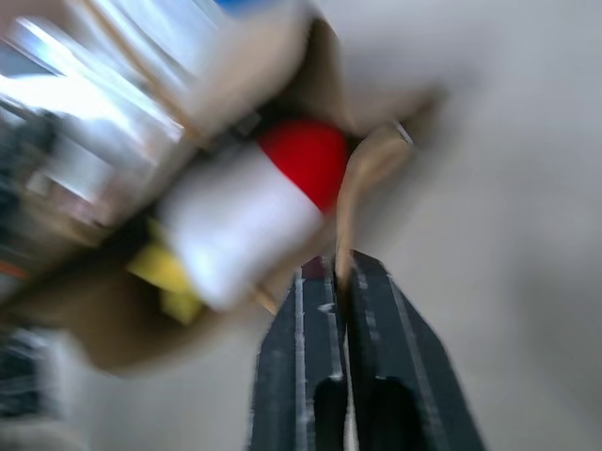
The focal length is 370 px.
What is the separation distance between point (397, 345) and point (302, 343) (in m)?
0.016

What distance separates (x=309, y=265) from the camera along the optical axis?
0.081m

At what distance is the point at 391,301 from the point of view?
0.230 feet

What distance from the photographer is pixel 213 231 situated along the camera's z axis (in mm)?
150

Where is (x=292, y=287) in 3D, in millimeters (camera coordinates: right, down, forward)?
(-1, 12, 74)

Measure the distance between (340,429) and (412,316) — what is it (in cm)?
2.3

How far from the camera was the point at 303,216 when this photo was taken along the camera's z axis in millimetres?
145

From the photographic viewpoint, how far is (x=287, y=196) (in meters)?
0.144

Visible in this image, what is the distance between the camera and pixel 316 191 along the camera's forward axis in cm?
14.3

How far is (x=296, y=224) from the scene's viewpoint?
0.478ft

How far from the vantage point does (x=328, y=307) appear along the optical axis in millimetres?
69

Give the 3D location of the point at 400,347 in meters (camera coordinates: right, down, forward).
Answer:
(0.018, 0.021, 0.063)

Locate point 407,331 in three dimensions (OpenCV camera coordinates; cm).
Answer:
(2.0, 1.9, 6.5)

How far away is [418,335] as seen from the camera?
0.065m
